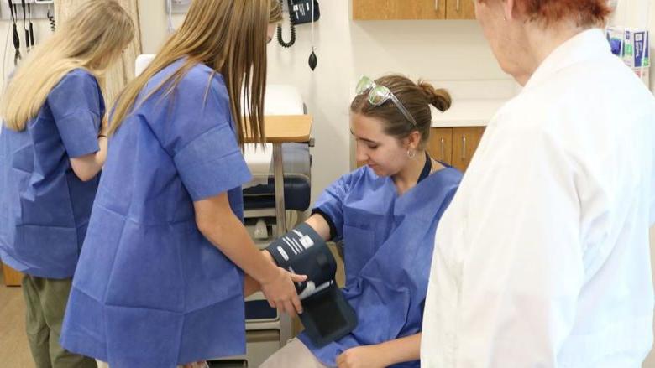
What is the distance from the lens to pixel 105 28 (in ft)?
6.48

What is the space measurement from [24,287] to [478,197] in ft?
5.69

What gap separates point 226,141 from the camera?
4.55ft

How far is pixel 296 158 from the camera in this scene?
293 cm

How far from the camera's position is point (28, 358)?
2758 mm

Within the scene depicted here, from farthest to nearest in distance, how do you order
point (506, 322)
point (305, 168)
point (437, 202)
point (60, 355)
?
point (305, 168) > point (60, 355) > point (437, 202) > point (506, 322)

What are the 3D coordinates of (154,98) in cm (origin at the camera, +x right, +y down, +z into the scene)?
(-32, -16, 136)

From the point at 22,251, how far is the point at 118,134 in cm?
82

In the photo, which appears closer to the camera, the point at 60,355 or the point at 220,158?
the point at 220,158

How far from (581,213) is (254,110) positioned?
2.69ft

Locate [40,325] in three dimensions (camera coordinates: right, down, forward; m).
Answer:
(-0.88, 0.43, 2.25)

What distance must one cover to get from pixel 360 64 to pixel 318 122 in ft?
1.23

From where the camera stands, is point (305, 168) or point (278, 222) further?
point (305, 168)

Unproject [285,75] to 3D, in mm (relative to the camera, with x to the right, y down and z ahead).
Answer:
(-215, -561, 3799)

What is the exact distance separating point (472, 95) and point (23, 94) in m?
2.50

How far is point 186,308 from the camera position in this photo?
4.85 feet

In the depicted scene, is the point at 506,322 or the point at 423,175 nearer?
the point at 506,322

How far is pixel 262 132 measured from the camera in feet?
5.00

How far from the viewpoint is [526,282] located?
2.80ft

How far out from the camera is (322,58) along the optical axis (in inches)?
149

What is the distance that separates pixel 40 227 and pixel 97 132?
31 centimetres

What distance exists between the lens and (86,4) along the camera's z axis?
2.01 metres

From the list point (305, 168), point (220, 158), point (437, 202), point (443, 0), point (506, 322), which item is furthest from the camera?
point (443, 0)
